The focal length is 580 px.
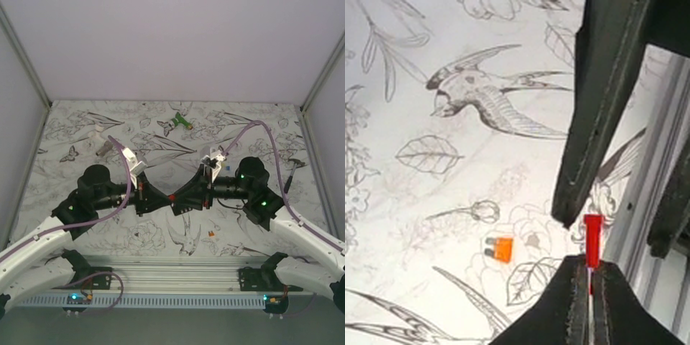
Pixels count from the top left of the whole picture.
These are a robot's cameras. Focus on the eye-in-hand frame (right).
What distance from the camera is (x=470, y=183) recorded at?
1.471 feet

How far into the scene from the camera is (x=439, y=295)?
0.395 meters

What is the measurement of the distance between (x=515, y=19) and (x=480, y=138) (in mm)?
147

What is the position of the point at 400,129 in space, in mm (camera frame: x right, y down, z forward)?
(-85, -31, 451)

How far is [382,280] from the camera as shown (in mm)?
387

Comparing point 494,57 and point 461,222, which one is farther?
point 494,57

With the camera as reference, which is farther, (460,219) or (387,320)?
(460,219)

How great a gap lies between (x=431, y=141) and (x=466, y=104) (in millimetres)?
50

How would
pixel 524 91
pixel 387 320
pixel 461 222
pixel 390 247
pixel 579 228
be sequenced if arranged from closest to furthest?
1. pixel 387 320
2. pixel 390 247
3. pixel 461 222
4. pixel 579 228
5. pixel 524 91

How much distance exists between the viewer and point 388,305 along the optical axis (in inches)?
14.96

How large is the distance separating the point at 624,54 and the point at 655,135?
420 millimetres

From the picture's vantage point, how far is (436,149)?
17.86 inches

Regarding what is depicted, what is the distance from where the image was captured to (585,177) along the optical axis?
0.139 metres

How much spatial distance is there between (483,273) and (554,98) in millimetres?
184

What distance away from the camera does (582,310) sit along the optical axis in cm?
10.3

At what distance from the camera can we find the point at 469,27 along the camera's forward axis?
532 mm

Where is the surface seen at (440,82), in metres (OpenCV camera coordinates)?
(-0.060, -0.072, 0.488)
